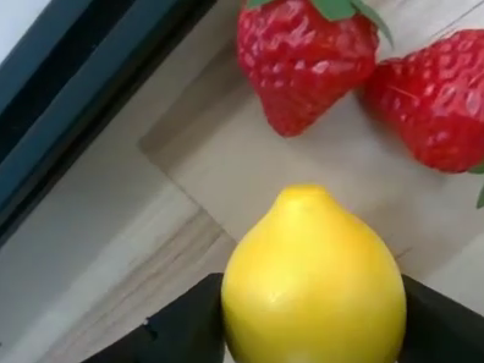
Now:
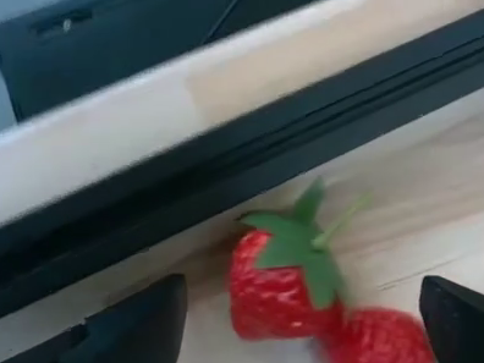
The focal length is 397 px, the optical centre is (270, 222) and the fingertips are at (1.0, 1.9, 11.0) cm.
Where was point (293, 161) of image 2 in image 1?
out of view
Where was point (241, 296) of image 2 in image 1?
[253, 65]
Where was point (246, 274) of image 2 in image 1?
[248, 31]
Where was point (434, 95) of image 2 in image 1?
out of view
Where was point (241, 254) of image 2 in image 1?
[241, 17]
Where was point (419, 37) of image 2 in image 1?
out of view
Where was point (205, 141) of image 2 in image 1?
out of view
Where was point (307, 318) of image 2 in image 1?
[332, 53]
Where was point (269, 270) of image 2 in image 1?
[268, 9]
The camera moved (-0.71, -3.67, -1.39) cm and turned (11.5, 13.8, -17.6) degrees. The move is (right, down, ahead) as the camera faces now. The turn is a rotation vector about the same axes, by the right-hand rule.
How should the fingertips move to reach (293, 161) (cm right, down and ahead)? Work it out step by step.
In image 1: out of view, so can't triangulate
Estimated depth: about 10.1 cm
Right of the camera = (x - centre x) * depth / focal length = (293 - 270) * 10.1 / 397 = 0.6 cm
Down from the camera = (y - centre y) * depth / focal length = (161 - 222) * 10.1 / 397 = -1.6 cm
From the fingertips = (right, down, depth) - fingertips = (0.6, -1.6, 10.1) - (1.0, 1.9, 11.0) = (-0.4, -3.5, -0.9) cm
Between the fingers? no
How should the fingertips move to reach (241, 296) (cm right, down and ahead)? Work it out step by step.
In image 1: (253, 65)
Lens distortion: small
Corrected for the turn = (253, 65) rotated by (-11.5, -13.8, 17.6) degrees = (195, 136)
Shift in y = 136 - 296 = -160 px
Pixels from centre = 136 - 222 = -86 px
Depth = (focal length * move down - pixels from centre * move ahead) / shift = (397 * (-3.67) - (-86) * (-1.39)) / (-160) = (-1456.99 - 119.54) / (-160) = -1576.53 / (-160) = 9.9 cm
Right of the camera = (x - centre x) * depth / focal length = (241 - 270) * 9.9 / 397 = -0.7 cm
Down from the camera = (y - centre y) * depth / focal length = (296 - 222) * 9.9 / 397 = 1.8 cm
From the fingertips = (right, down, depth) - fingertips = (-0.7, 1.8, 9.9) - (1.0, 1.9, 11.0) = (-1.7, -0.1, -1.1) cm
Between the fingers? yes
